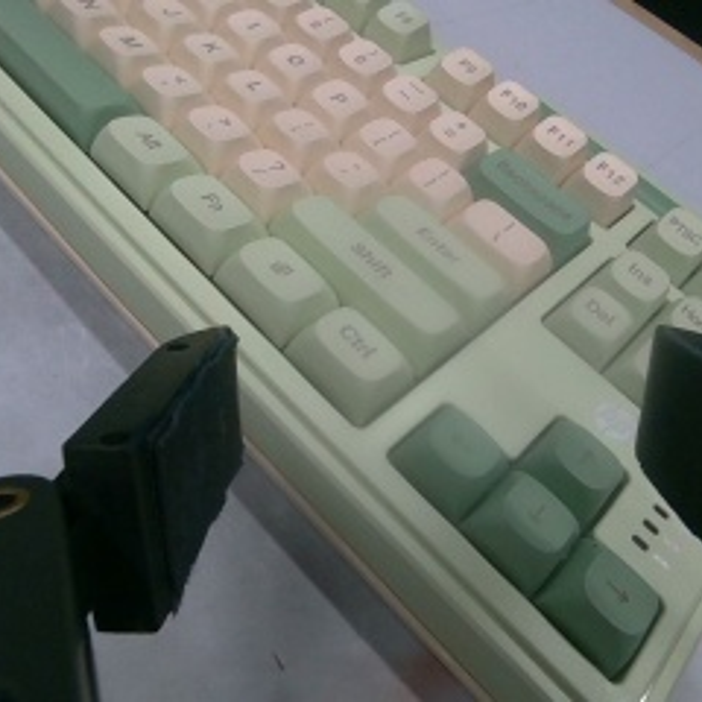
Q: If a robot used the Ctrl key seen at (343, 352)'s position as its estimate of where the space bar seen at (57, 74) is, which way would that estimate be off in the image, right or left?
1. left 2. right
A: 2
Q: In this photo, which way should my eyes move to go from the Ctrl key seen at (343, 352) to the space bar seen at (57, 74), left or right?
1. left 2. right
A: 1
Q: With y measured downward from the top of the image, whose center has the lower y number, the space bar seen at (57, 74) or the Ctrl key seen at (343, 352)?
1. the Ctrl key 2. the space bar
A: 2
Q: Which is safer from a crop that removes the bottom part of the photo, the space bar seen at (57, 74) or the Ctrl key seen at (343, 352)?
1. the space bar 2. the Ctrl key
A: 1
